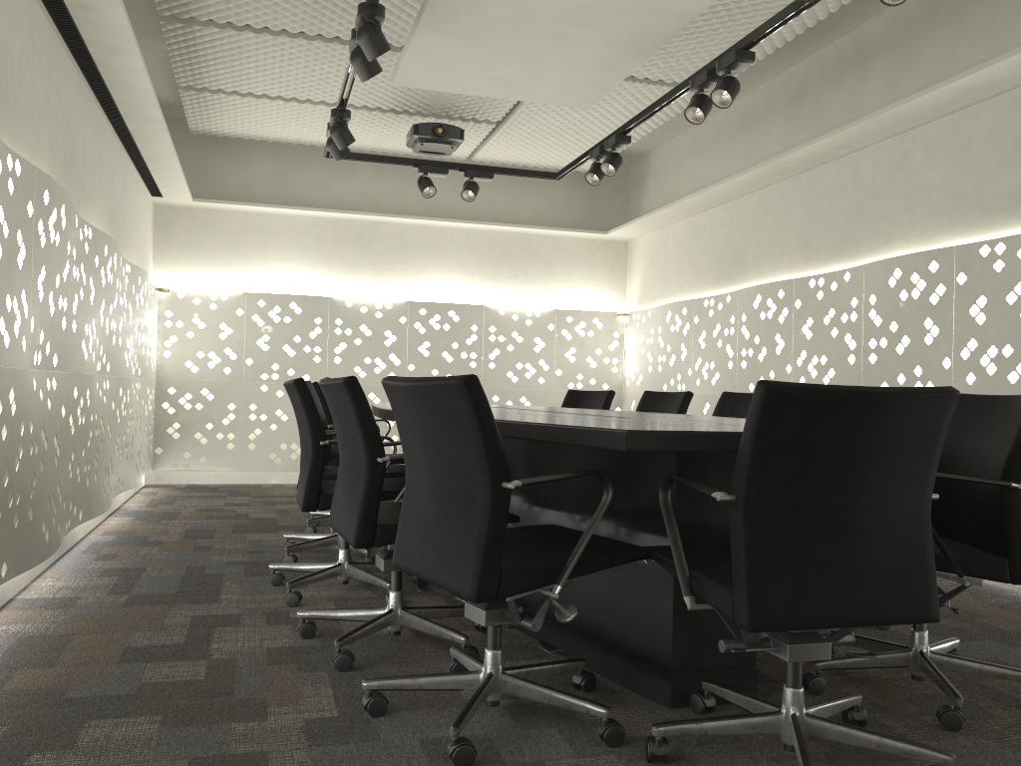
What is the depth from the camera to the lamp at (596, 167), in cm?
484.0
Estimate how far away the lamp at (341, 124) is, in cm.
429.2
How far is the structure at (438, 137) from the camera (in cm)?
562.2
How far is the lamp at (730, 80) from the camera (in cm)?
348.9
